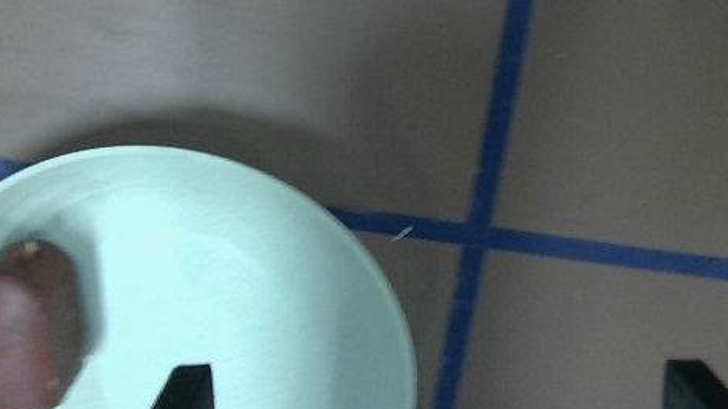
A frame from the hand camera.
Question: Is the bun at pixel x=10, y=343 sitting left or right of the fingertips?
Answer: left

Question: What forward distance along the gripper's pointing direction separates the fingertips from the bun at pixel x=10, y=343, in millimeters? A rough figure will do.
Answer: 106 mm

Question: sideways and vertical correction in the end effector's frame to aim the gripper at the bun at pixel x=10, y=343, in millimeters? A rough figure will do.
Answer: 147 mm left, 37 mm down

